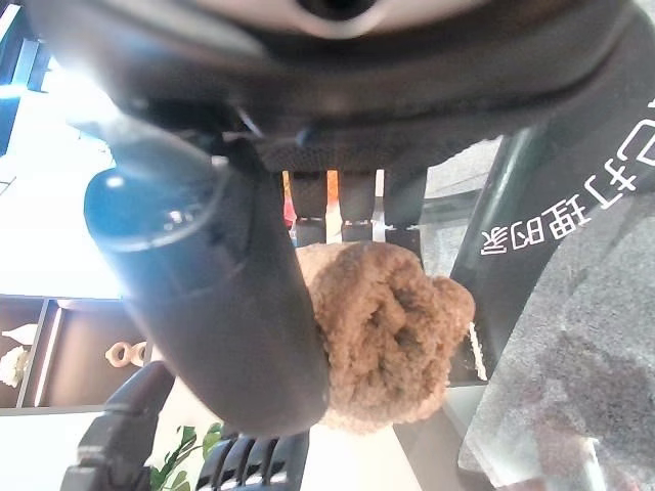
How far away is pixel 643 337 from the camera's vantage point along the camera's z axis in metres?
0.20

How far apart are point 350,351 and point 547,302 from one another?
25.1cm

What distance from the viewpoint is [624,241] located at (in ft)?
0.68

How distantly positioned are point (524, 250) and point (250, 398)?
271 mm

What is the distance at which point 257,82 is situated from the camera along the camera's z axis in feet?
0.15

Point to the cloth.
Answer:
[383, 338]

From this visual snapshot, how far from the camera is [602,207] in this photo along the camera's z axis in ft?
0.67

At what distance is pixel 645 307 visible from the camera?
7.95 inches

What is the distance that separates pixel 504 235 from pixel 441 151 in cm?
25.8

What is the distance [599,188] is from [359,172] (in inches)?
7.75

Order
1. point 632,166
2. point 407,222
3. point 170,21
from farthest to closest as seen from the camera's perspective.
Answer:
1. point 632,166
2. point 407,222
3. point 170,21

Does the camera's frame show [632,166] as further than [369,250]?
Yes

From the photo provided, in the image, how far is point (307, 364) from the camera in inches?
3.12

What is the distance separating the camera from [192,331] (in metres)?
0.06

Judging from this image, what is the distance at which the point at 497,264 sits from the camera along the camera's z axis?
0.29 m

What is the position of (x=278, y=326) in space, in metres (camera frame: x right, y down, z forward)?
(-0.010, 0.015, 0.067)

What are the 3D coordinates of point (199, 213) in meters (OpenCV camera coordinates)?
(-0.021, -0.007, 0.050)

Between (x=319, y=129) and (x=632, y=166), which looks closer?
(x=319, y=129)
